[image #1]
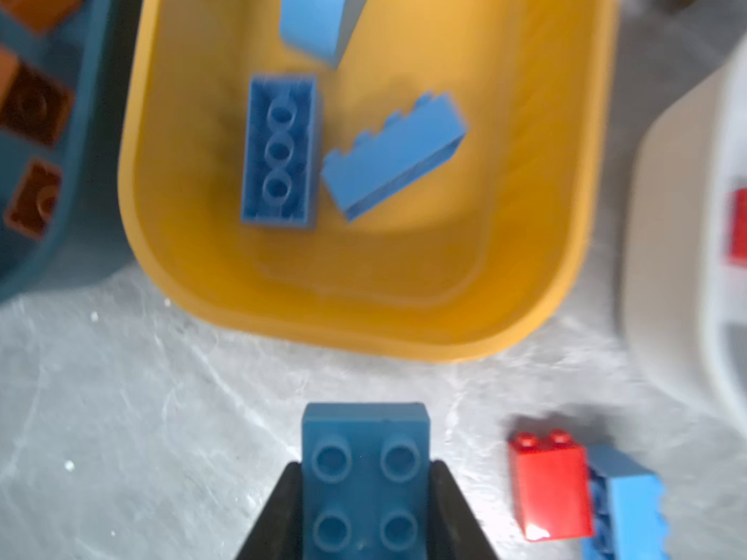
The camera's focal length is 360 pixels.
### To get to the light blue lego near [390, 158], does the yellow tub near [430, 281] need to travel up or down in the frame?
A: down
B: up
B

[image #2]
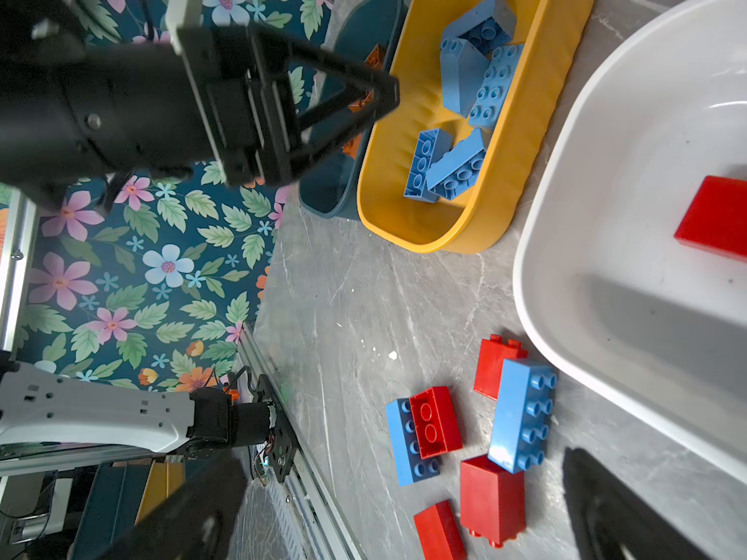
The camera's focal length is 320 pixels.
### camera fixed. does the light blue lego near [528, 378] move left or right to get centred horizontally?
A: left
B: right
A

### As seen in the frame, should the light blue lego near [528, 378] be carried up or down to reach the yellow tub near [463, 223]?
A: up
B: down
A

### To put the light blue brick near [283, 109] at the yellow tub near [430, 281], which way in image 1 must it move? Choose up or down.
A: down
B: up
A

